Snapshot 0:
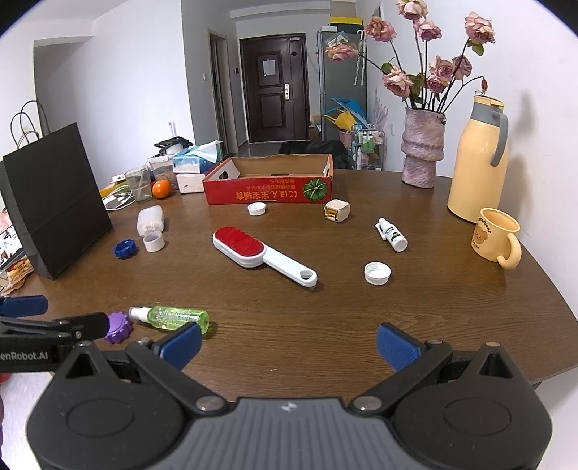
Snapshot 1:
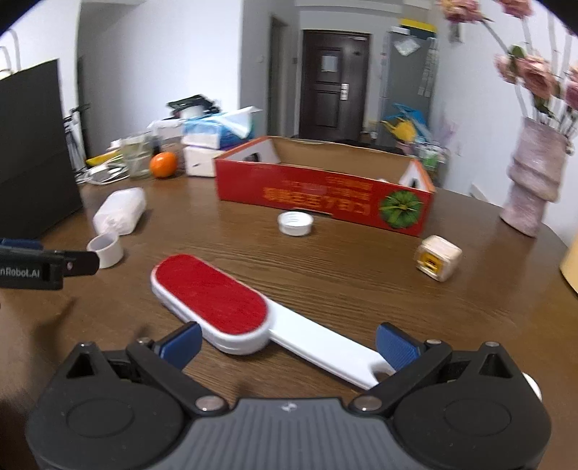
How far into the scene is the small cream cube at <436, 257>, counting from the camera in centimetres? About 26.9 cm
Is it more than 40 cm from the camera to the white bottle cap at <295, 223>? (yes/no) No
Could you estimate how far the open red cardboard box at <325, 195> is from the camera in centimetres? About 36.7 cm
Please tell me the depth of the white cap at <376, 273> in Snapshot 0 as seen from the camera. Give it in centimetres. About 40.4 cm
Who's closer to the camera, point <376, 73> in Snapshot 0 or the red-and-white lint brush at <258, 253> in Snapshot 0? The red-and-white lint brush at <258, 253> in Snapshot 0
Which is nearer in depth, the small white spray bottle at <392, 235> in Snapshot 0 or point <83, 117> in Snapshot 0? The small white spray bottle at <392, 235> in Snapshot 0
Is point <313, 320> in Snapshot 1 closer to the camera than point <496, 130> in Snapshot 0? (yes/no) Yes
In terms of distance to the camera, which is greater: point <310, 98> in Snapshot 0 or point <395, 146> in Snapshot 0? Point <310, 98> in Snapshot 0
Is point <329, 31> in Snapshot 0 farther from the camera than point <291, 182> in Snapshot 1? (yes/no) Yes
